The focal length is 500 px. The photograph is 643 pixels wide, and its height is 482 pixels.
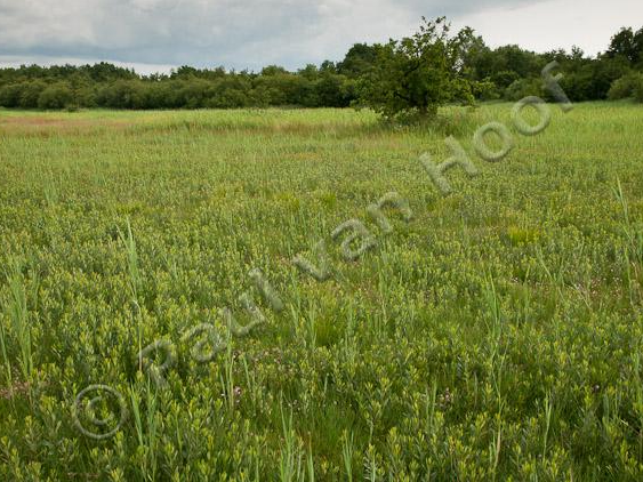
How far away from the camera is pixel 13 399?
2638mm

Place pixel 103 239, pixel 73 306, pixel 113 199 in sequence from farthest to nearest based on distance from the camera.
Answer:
pixel 113 199 > pixel 103 239 > pixel 73 306

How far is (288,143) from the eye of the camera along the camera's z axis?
55.3ft

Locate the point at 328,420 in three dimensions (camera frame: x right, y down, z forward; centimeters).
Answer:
(3, 90, 248)

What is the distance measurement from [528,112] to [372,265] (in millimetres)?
25650

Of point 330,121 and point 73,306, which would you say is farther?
point 330,121

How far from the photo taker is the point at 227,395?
2677mm

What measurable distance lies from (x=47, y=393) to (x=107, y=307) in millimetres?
1131

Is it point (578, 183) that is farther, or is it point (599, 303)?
point (578, 183)

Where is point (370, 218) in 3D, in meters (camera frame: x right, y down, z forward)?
(0.68, -0.31, 6.83)

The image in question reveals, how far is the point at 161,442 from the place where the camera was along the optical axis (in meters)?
2.28

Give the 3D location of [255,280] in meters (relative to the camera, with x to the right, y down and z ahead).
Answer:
(-0.60, 0.36, 4.50)

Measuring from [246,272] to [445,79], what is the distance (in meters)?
18.0

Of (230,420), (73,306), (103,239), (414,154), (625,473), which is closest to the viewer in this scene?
(625,473)

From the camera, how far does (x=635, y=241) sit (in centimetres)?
513

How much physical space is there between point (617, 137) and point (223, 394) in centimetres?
1652

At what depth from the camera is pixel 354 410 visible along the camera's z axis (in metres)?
2.63

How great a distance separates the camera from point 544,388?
261 centimetres

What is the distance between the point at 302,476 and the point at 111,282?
118 inches

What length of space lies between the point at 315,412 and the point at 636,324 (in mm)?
2356

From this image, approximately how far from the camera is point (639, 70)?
54292mm

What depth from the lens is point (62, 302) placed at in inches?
153

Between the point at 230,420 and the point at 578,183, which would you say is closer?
the point at 230,420
